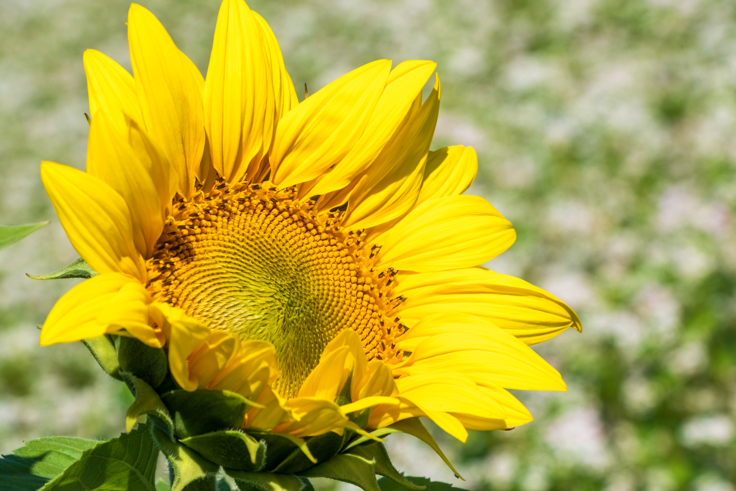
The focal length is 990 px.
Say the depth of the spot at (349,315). I'd estimate 36.7 centimetres.
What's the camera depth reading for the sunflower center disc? It's 35.2 centimetres away.
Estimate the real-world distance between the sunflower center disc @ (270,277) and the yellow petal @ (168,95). 7.3 centimetres or so.
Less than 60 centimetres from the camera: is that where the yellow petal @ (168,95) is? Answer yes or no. yes
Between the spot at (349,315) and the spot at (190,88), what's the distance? About 10.1 centimetres.
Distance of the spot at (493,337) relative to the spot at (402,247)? Estimated: 5.7 centimetres.
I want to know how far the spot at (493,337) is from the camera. Maybe 34.6 centimetres.
